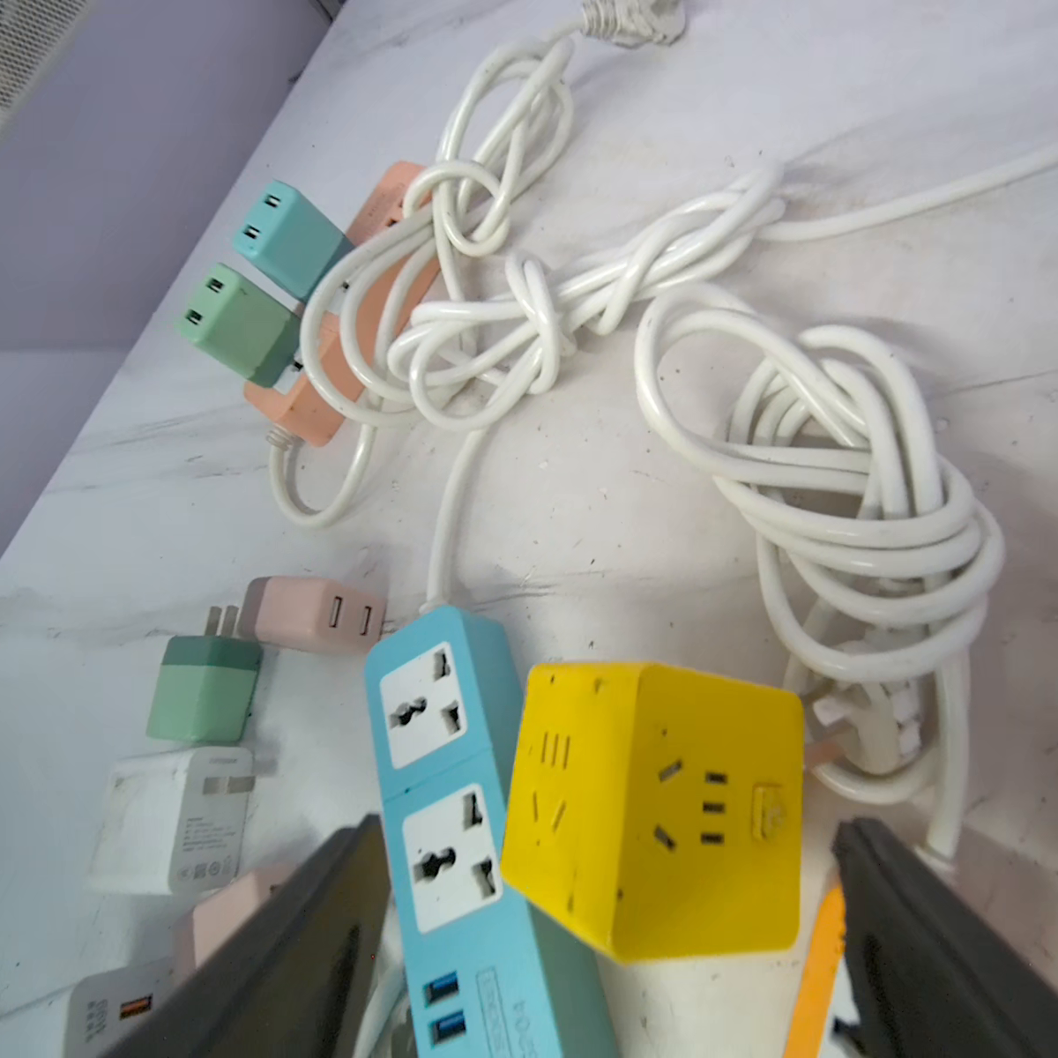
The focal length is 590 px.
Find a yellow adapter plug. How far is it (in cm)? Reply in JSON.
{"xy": [660, 758], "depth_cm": 13.9}
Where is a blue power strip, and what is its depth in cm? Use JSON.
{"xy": [502, 979], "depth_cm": 17.8}
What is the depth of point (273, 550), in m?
0.330
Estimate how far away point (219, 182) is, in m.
0.558
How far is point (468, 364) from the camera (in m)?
0.289
